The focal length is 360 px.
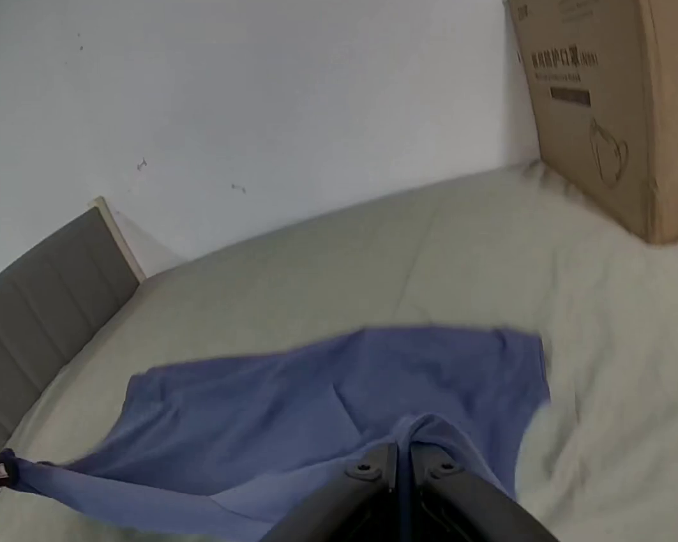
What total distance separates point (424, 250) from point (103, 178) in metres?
1.273

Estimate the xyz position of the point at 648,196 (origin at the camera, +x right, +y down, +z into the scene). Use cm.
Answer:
(44.0, -11.8, 38.6)

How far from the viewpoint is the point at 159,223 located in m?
1.274

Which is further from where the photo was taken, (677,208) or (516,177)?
(516,177)

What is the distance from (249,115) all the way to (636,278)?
106.2 cm

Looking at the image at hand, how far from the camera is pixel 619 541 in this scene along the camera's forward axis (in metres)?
0.149

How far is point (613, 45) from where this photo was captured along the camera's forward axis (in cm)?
35.2

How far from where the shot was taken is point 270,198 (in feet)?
3.781

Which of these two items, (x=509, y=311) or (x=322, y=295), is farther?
(x=322, y=295)

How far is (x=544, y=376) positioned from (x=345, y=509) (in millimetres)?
312

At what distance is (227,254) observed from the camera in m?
1.136

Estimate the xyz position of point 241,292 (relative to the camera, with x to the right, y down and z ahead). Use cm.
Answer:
(-21.9, 4.6, 80.1)

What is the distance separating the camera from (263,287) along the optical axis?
2.531ft

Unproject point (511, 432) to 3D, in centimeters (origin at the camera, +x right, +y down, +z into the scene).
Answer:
(14.5, 14.1, 26.8)

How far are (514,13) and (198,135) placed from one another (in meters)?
0.994

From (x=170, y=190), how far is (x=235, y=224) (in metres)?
0.279

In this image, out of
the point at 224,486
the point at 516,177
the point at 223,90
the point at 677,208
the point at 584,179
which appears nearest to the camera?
the point at 224,486

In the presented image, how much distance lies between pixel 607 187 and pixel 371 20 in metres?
0.745

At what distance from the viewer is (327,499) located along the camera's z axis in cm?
7.2

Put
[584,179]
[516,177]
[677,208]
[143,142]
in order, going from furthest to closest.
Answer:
1. [143,142]
2. [516,177]
3. [584,179]
4. [677,208]

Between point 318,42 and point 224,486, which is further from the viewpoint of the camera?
point 318,42

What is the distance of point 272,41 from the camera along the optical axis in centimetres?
91.8

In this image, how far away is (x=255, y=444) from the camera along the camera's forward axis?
37.1 cm
